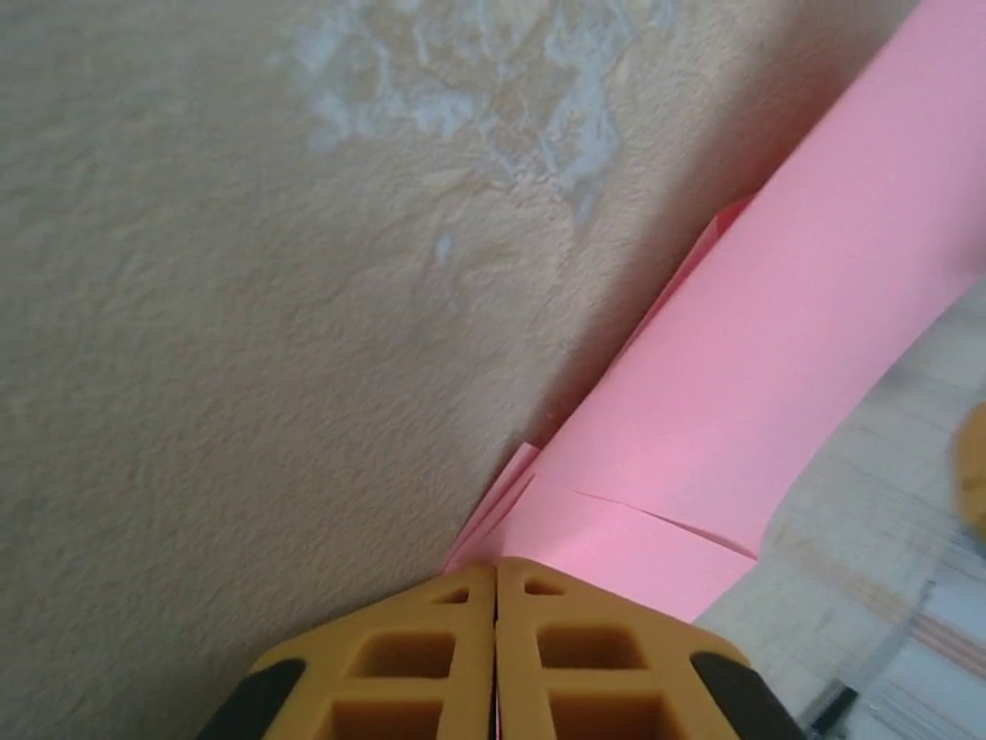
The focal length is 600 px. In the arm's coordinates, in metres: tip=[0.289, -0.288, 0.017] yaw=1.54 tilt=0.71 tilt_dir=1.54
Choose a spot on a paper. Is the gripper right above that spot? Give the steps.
Paper: pixel (781, 319)
Spot straight below the gripper: (488, 582)
Offset right in the picture ≈ 0.063 m
Offset up in the picture ≈ 0.032 m
Picture right, in the arm's axes = (cos(yaw), sin(yaw)) = (cos(1.54), sin(1.54)) = (0.031, 1.000)
Picture up, in the arm's axes = (-sin(yaw), cos(yaw)) = (-1.000, 0.031)
Move = offset right × picture right + offset up × picture up = 0.063 × (0.031, 1.000) + 0.032 × (-1.000, 0.031) = (-0.030, 0.064) m
Target = tip + move = (0.289, -0.288) + (-0.030, 0.064) = (0.259, -0.224) m
Length of the move = √((-0.030)² + 0.064²) = 0.071 m
Lined up (within 0.02 m)? 0.071 ≥ 0.02, so no
